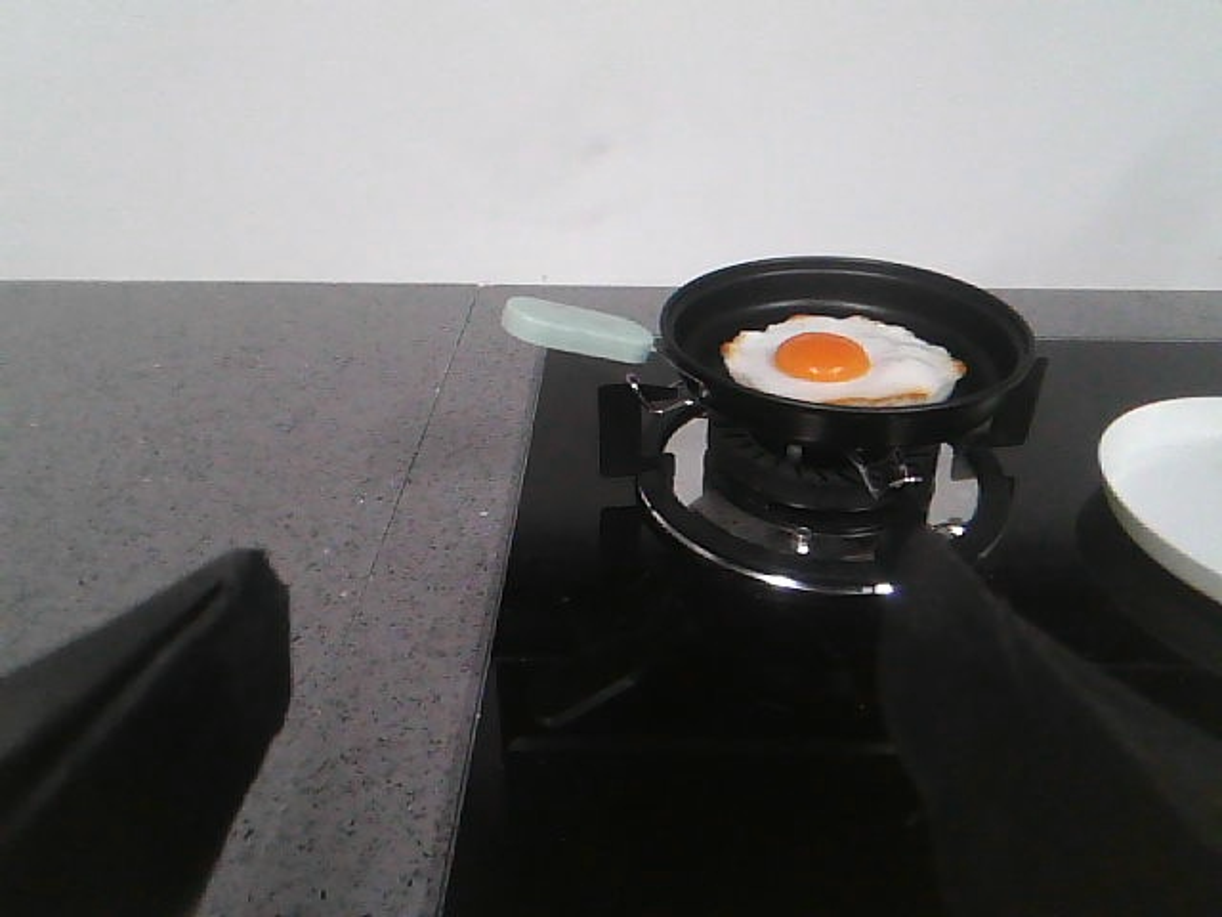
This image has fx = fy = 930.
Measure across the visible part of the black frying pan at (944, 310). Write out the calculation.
Actual size ≈ 19.5 cm
Opposite edges: (581, 352), (1033, 352)
Size in the image = 1033 - 581 = 452 px
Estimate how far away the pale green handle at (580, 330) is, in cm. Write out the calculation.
Actual size ≈ 6.3 cm
Opposite edges: (502, 314), (653, 346)
Size in the image = √((653 - 502)² + (346 - 314)²) = 154 px
Distance from the camera = focal length × actual size / size in the image = 930 × 6.3 / 154 = 38.0 cm
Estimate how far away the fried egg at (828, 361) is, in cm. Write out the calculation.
Actual size ≈ 10.6 cm
Opposite edges: (724, 361), (957, 361)
Size in the image = 957 - 724 = 233 px
Distance from the camera = focal length × actual size / size in the image = 930 × 10.6 / 233 = 42.3 cm
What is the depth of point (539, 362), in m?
0.598
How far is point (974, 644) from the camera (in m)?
0.092
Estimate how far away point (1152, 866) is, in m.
0.068
